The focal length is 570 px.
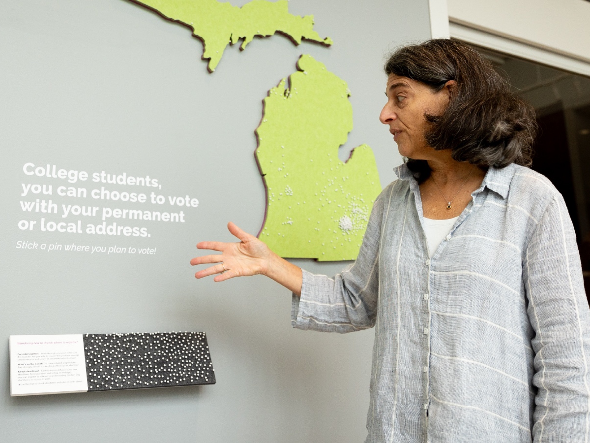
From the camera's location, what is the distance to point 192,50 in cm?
162

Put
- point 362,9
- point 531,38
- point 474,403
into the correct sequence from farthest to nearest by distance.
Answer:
point 531,38, point 362,9, point 474,403

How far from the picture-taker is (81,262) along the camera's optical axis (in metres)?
1.39

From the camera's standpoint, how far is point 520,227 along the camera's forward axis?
1104mm

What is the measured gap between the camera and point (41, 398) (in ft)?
4.24

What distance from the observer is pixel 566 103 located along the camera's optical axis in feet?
11.7

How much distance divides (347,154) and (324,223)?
0.27 metres

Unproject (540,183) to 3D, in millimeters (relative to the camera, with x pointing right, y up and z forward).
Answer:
(479, 74, 1131)

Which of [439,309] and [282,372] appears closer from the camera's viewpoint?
[439,309]

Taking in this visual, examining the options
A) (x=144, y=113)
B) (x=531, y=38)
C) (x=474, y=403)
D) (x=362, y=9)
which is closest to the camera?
(x=474, y=403)

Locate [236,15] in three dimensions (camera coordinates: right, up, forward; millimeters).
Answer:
(-174, 612, 1692)

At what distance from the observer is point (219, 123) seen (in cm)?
164

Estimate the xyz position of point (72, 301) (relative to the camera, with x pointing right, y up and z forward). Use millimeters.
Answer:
(-541, -195, 1365)

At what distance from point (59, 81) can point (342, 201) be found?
0.90 metres

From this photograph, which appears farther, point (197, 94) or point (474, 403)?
point (197, 94)

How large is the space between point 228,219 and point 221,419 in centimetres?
54

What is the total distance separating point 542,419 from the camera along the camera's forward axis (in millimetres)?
1024

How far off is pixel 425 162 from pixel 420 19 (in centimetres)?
104

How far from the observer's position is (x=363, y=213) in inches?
73.7

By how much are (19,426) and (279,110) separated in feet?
3.60

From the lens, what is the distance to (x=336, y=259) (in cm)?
178

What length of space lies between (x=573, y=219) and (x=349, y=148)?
2.93 metres

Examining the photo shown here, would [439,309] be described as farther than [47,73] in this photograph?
No
